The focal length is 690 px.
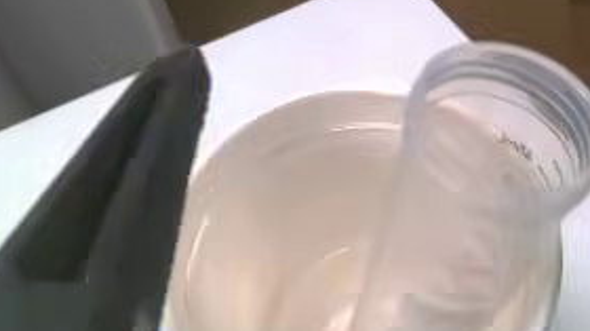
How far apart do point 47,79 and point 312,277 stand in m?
1.071

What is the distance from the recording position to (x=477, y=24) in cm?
121.7

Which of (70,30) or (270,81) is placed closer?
(270,81)

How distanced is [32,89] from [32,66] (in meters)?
0.060

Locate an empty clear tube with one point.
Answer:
[496,184]

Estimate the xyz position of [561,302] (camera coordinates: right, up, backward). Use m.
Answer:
(0.081, -0.041, -0.205)

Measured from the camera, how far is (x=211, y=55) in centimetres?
28.8

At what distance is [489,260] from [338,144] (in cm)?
3.7

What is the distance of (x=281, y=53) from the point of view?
11.13 inches

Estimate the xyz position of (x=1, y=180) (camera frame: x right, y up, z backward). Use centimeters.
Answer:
(-10.9, -0.5, -26.7)

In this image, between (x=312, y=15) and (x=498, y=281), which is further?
(x=312, y=15)

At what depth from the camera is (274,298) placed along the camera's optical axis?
0.135 meters

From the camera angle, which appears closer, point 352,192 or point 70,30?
point 352,192

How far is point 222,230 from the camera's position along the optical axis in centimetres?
13.8

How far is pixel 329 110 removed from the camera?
140mm

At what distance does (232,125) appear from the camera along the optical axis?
10.44 inches

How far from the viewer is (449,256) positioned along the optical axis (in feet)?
0.425

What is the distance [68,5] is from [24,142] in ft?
2.419
